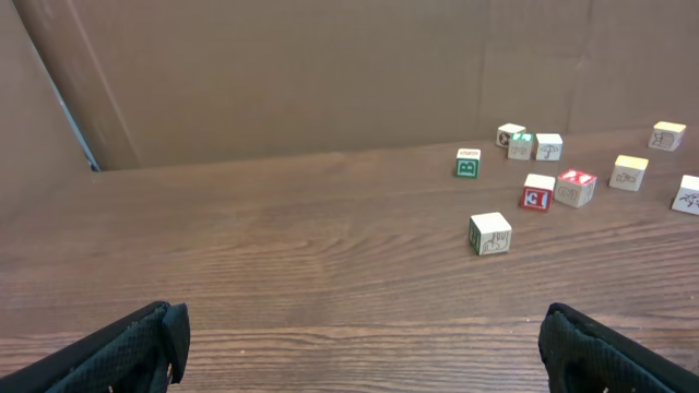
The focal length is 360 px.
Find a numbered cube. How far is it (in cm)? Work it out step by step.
Pixel: (576, 181)
Opposite edges: (556, 182), (592, 194)
Size in pixels = √((592 − 556)² + (194 − 182)²) = 38 px
Physical size ≈ 4.3 cm
Depth = focal length × physical size ÷ size in pixels = 360 × 4.3 ÷ 38 = 40.7 cm
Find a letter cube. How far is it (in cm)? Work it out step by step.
Pixel: (668, 131)
Opposite edges: (664, 150), (669, 123)
Size in pixels = √((669 − 664)² + (150 − 123)²) = 27 px
Physical size ≈ 3.7 cm
Depth = focal length × physical size ÷ size in pixels = 360 × 3.7 ÷ 27 = 49.3 cm
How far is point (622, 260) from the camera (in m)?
0.326
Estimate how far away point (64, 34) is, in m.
0.583
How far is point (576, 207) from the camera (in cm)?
40.4
